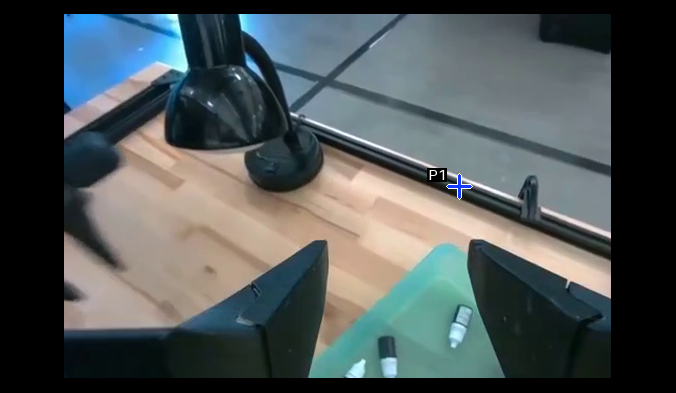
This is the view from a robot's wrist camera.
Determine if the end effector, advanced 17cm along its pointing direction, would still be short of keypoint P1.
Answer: yes
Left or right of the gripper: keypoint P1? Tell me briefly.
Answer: Right, that's it.
